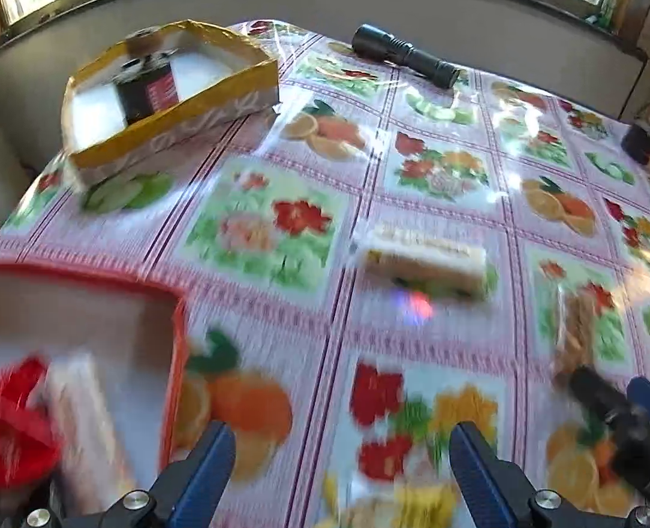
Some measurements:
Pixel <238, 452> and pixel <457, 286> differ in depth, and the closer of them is pixel <238, 452>.
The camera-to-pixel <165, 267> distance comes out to 8 inches.
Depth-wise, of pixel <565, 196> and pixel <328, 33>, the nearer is pixel <565, 196>.
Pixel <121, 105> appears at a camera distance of 11 inches.
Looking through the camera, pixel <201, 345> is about 8 inches away.
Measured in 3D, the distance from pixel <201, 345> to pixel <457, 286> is 6 inches.
